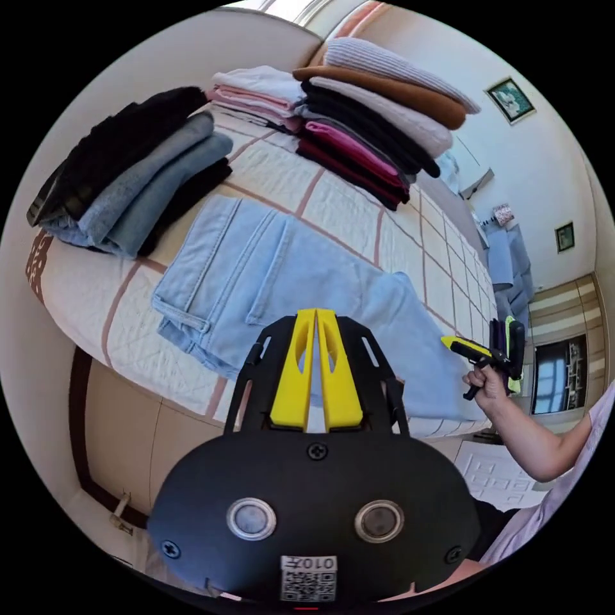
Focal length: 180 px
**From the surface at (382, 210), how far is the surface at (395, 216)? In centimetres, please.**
5.7

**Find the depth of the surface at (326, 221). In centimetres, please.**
33.3

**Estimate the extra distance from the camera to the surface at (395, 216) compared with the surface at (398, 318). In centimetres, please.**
11.1

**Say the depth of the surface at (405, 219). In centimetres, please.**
47.0

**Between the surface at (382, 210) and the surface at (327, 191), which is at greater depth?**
surface at (382, 210)

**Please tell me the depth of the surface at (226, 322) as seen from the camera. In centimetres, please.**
19.2

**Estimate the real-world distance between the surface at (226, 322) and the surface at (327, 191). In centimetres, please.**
36.0

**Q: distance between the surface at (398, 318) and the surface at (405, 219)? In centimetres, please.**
35.4

